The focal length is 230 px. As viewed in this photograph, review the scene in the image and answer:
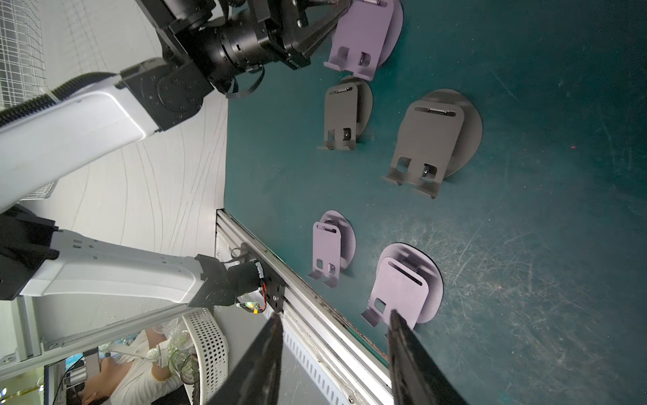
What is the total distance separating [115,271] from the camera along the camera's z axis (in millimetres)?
304

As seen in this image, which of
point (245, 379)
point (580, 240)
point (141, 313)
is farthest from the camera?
point (141, 313)

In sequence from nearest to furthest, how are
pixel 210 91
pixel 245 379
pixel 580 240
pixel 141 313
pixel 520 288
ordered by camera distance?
pixel 245 379, pixel 580 240, pixel 520 288, pixel 210 91, pixel 141 313

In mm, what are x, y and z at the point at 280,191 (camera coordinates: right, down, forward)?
(-104, -12, 468)

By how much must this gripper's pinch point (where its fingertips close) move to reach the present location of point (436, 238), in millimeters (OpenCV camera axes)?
(109, -10, 153)

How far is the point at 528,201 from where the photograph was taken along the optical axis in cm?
19.2

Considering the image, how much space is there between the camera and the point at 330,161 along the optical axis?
360mm

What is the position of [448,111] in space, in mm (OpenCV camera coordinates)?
(111, -76, 216)

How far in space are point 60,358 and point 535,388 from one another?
0.927 meters

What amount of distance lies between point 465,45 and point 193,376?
997 mm

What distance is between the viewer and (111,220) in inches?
21.83

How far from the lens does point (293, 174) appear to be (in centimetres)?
43.4

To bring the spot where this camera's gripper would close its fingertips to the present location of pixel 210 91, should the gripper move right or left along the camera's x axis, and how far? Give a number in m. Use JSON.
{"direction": "left", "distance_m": 0.150}

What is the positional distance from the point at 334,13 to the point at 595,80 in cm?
22.8

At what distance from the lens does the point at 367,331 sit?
1.049ft

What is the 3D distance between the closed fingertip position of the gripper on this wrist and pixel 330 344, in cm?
32.8

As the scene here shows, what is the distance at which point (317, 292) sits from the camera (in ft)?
1.308

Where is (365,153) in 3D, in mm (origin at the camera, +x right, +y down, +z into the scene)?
(47, -55, 311)

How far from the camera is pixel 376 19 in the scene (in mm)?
252

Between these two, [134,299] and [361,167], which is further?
[134,299]

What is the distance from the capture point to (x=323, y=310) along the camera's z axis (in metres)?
0.385

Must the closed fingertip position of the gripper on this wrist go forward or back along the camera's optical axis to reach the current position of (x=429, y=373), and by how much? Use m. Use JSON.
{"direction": "back", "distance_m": 0.035}

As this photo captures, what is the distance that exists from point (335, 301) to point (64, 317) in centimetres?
68.7

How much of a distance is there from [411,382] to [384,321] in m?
0.240

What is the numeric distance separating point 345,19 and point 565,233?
0.917 ft

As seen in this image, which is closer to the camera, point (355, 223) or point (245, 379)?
point (245, 379)

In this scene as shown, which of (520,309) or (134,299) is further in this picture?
(134,299)
